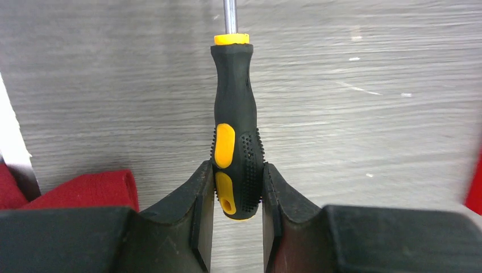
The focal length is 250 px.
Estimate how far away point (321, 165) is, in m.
0.207
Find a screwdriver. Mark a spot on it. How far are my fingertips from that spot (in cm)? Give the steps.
Where the fingertips would meet: pixel (236, 167), depth ≈ 14.9 cm
Screwdriver: pixel (236, 152), depth ≈ 12.4 cm
Forward = object depth - fingertip depth = 12.4 - 14.9 = -2.5 cm
Right of the fingertips ≈ 0.0 cm
Down from the fingertips ≈ -1.1 cm
Distance = sqrt(forward^2 + right^2 + down^2) = sqrt((-2.5)^2 + 0.0^2 + (-1.1)^2) = 2.7 cm
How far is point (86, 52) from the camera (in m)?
0.161
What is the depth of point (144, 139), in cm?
18.4
